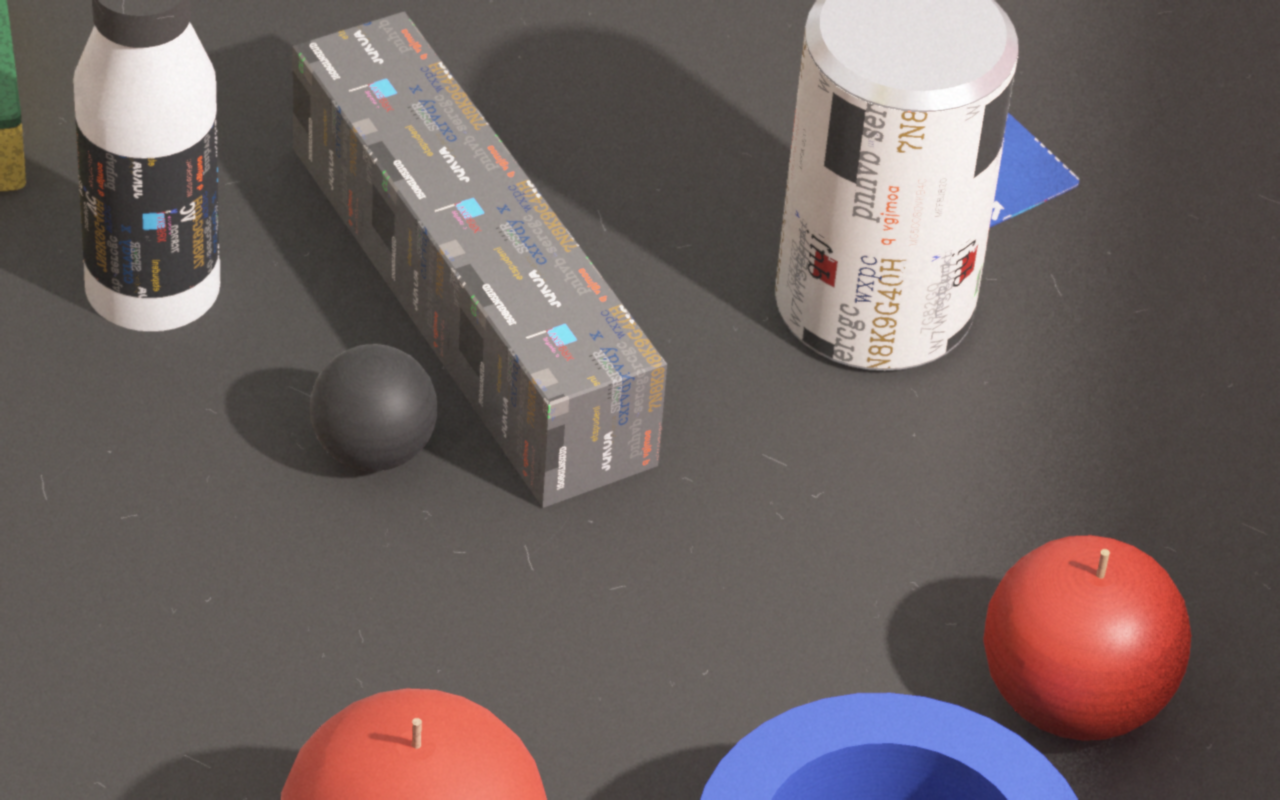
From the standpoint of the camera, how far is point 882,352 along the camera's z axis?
4.347 feet

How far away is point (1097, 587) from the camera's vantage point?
3.942 feet

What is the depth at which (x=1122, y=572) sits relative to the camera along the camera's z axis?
1207mm

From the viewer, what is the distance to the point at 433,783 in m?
1.122

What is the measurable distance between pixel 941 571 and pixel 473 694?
0.155m

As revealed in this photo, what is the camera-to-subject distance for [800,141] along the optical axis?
1.290 metres

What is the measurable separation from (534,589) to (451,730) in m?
0.133

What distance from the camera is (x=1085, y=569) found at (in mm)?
1206

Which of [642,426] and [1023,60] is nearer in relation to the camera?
[642,426]

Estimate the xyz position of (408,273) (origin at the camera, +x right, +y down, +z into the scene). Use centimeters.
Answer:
(-7.5, -4.1, 132.8)

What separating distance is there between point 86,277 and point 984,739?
0.349 metres

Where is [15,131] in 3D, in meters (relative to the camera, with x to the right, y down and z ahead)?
(-0.205, -0.088, 1.351)

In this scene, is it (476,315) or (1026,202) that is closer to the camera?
(476,315)

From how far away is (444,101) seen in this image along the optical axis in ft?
4.405

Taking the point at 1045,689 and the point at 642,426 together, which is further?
the point at 642,426

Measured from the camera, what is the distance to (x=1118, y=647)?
119.6cm

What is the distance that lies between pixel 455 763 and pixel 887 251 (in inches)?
10.04
